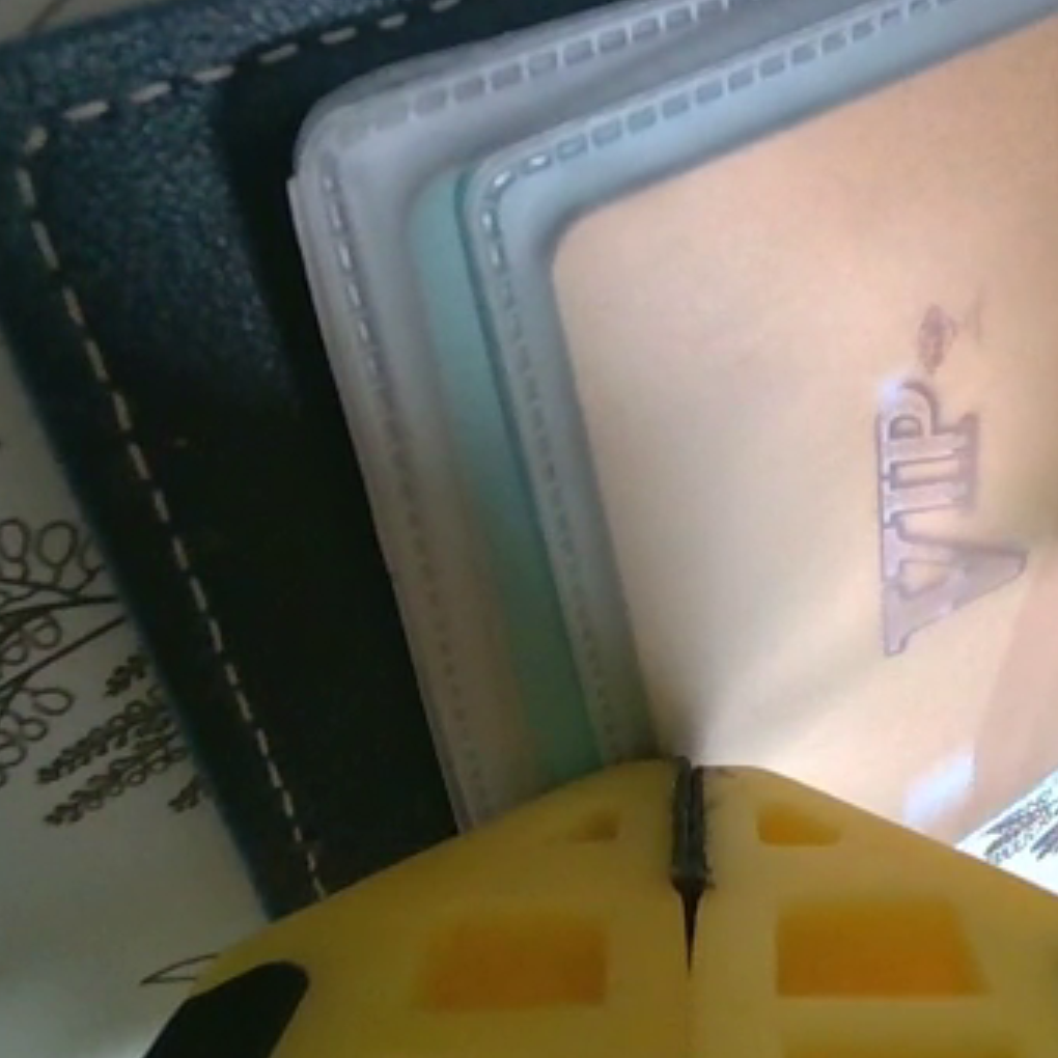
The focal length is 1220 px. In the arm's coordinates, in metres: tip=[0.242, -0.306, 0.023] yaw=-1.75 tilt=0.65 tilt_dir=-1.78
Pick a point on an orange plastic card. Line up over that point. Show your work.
Orange plastic card: pixel (841, 415)
Going straight down, the gripper lands at: (615, 754)
Error right in the picture ≈ 0.011 m
Error up in the picture ≈ 0.034 m
Picture right, in the arm's axes = (cos(yaw), sin(yaw)) = (cos(-1.75), sin(-1.75)) = (-0.178, -0.984)
Picture up, in the arm's axes = (-sin(yaw), cos(yaw)) = (0.984, -0.178)
Move = error right × picture right + error up × picture up = 0.011 × (-0.178, -0.984) + 0.034 × (0.984, -0.178) = (0.031, -0.017) m
Goal = tip + move = (0.242, -0.306) + (0.031, -0.017) = (0.273, -0.323) m
Distance to move = √(0.031² + (-0.017)²) = 0.035 m
Lined up before the move (within 0.02 m)? 0.035 ≥ 0.02, so no
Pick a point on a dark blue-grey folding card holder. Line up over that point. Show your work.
Dark blue-grey folding card holder: pixel (129, 287)
Going straight down, the gripper lands at: (615, 754)
Error right in the picture ≈ -0.029 m
Error up in the picture ≈ 0.051 m
Picture right, in the arm's axes = (cos(yaw), sin(yaw)) = (cos(-1.75), sin(-1.75)) = (-0.178, -0.984)
Picture up, in the arm's axes = (-sin(yaw), cos(yaw)) = (0.984, -0.178)
Move = error right × picture right + error up × picture up = -0.029 × (-0.178, -0.984) + 0.051 × (0.984, -0.178) = (0.055, 0.019) m
Goal = tip + move = (0.242, -0.306) + (0.055, 0.019) = (0.297, -0.287) m
Distance to move = √(0.055² + 0.019²) = 0.058 m
Lined up before the move (within 0.02 m)? 0.058 ≥ 0.02, so no
